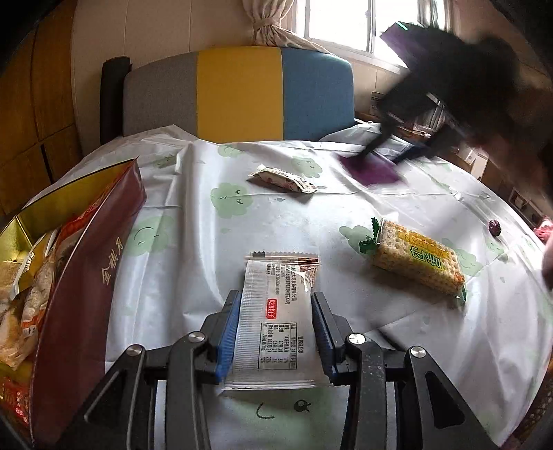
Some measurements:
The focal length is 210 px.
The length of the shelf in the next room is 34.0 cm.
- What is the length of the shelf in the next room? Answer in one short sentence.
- The shelf in the next room is 34.0 cm long.
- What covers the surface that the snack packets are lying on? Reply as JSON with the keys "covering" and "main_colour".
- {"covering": "cloth", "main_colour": "white"}
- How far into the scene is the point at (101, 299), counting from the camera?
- about 9.5 cm
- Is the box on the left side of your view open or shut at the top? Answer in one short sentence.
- The box is open at the top.
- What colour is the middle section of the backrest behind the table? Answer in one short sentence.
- The middle section of the backrest is yellow.
